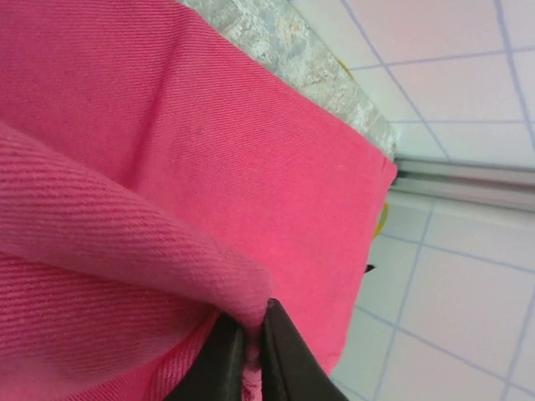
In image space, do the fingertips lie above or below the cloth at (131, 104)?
In the 2D image, the fingertips are below the cloth at (131, 104).
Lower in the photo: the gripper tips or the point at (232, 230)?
In the photo, the gripper tips appear lower than the point at (232, 230).
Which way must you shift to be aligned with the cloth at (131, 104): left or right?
Left for the cloth at (131, 104).
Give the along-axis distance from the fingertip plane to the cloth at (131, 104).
The cloth at (131, 104) is 3.6 inches ahead.
